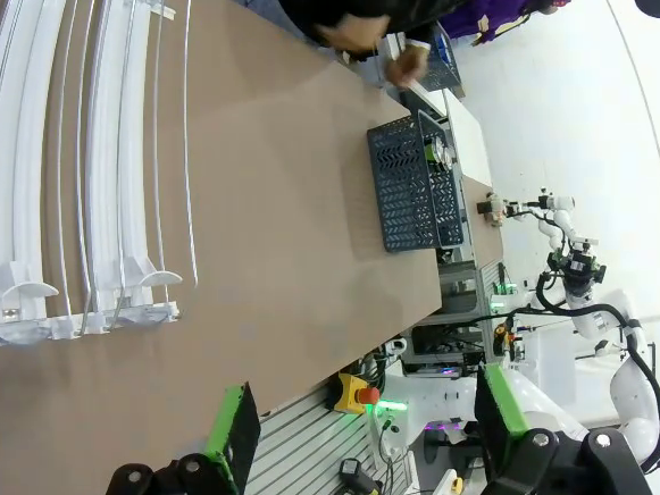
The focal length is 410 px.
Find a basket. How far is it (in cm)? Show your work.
Position in the image: (417, 193)
Endpoints: (404, 117), (425, 247)
Apparent span = sqrt((425 - 404)^2 + (247 - 117)^2) = 132 px
True span ≈ 28.2 cm
Distance = focal length * true span / apparent span = 410 * 28.2 / 132 = 87.6 cm
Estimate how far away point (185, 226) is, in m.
0.425
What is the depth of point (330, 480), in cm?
81.8
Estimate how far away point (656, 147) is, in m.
3.479
